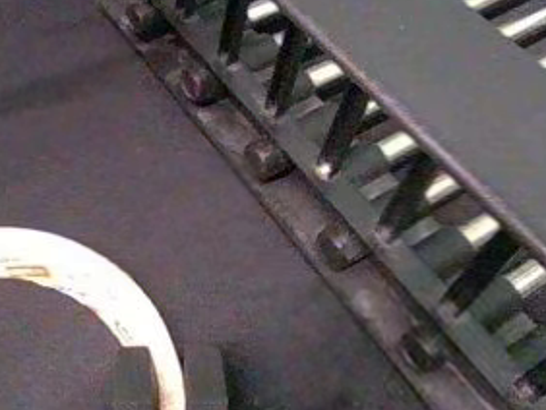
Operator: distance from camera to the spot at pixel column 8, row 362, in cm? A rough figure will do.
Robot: 18 cm
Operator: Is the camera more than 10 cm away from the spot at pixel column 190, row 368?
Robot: yes
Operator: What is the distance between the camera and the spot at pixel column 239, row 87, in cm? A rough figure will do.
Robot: 21 cm
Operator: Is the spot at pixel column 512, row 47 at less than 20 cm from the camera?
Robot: yes
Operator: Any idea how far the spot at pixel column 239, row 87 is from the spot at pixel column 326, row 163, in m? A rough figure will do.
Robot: 0.03 m
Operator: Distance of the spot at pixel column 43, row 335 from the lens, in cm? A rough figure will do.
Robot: 19 cm
